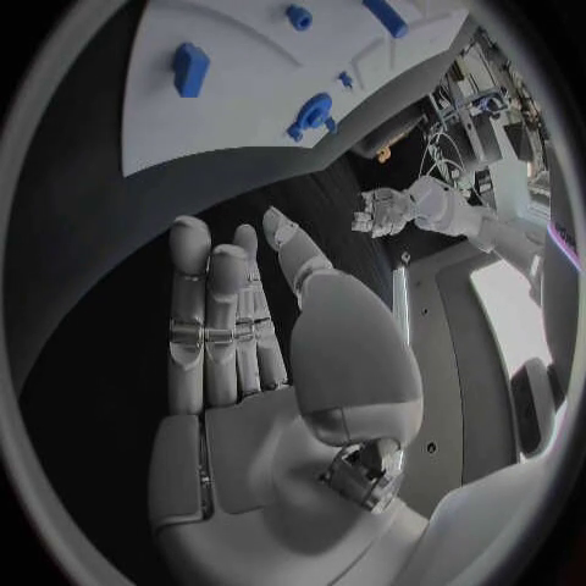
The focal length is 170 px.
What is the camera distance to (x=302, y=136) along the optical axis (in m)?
0.217

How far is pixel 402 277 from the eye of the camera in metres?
2.599

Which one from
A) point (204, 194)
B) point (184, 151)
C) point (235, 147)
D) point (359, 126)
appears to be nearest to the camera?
point (184, 151)

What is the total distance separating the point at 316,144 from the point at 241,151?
0.874 feet

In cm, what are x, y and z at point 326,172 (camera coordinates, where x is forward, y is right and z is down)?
(142.3, 37.4, -93.9)

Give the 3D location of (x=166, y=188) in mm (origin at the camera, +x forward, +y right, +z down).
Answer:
(150, -146, -100)

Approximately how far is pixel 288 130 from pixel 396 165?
9.034 feet

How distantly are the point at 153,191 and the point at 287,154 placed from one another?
0.928 ft

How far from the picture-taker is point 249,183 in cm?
32.6

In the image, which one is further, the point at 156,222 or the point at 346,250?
the point at 346,250

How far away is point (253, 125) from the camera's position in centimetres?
15.7

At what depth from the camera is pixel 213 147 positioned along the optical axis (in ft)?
0.475

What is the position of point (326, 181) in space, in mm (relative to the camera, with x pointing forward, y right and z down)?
(1402, 363, -847)

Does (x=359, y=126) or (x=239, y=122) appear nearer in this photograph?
(x=239, y=122)

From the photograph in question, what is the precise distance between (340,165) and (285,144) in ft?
6.122

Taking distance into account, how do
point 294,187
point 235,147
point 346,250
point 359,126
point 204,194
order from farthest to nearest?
point 346,250, point 294,187, point 359,126, point 204,194, point 235,147

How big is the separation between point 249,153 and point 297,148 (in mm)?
154

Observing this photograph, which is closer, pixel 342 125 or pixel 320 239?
pixel 342 125

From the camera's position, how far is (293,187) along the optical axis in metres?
1.060

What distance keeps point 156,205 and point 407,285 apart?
3.275m

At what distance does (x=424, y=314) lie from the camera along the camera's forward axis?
2009 mm

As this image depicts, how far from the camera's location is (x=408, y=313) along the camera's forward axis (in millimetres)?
2251

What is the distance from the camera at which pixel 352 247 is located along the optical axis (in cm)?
155.7
